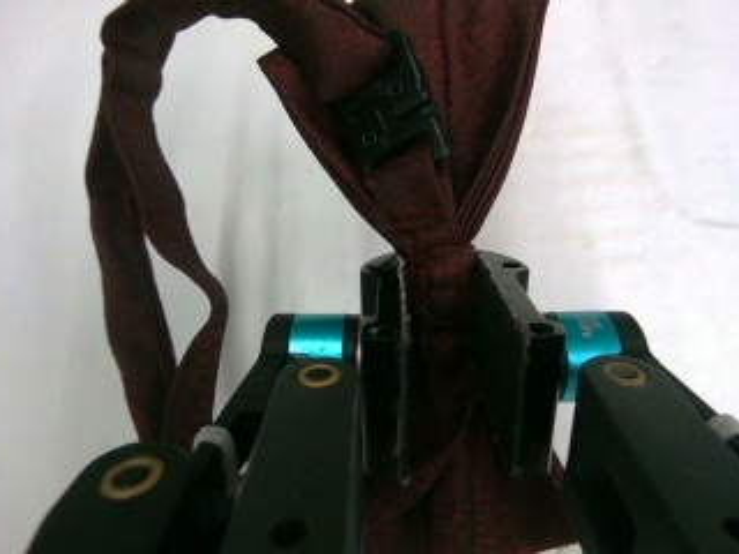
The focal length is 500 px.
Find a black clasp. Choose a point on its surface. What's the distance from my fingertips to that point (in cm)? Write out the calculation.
Where the fingertips would meet: at (426, 305), depth ≈ 11.2 cm
Black clasp: at (389, 111), depth ≈ 9.6 cm
Forward = object depth - fingertip depth = 9.6 - 11.2 = -1.6 cm
Right of the fingertips ≈ -0.8 cm
Down from the fingertips ≈ -3.8 cm
Distance = √(forward² + right² + down²) = √((-1.6)² + (-0.8)² + (-3.8)²) = 4.2 cm
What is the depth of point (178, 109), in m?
0.186
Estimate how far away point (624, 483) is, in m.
0.057
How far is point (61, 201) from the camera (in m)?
0.170
